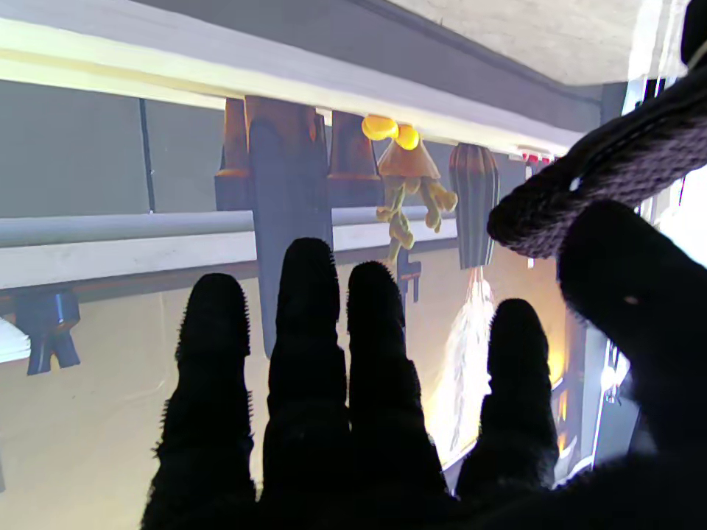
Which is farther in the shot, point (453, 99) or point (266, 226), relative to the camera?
point (453, 99)

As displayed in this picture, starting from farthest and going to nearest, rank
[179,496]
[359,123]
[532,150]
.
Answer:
[532,150]
[359,123]
[179,496]

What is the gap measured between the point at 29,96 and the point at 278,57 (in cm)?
19.7

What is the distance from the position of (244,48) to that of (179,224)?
166 millimetres

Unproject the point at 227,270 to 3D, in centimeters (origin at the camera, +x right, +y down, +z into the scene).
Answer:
(-11.0, 0.5, 36.3)

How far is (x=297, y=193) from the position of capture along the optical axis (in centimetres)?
40.2

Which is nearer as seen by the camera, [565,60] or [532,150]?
[565,60]

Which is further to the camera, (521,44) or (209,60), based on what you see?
(521,44)

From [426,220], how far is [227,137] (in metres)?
0.280

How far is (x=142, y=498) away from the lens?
328mm

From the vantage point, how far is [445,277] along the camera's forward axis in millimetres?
572

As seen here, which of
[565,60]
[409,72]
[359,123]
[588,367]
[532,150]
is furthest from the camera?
[588,367]

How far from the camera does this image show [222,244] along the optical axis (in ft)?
1.172

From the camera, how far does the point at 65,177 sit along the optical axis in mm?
284

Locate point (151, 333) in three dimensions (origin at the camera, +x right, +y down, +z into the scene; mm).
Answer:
(-158, 53, 325)

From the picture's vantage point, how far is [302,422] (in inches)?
3.36

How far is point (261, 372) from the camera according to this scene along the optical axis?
38.7 centimetres

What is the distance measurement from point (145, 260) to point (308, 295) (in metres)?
0.267

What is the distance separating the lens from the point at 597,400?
1091mm

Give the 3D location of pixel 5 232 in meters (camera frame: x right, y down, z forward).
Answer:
(-0.221, -0.020, 0.266)

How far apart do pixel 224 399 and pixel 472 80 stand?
60.7 cm

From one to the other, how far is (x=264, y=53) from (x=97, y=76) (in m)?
0.141

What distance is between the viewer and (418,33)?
1.655 feet
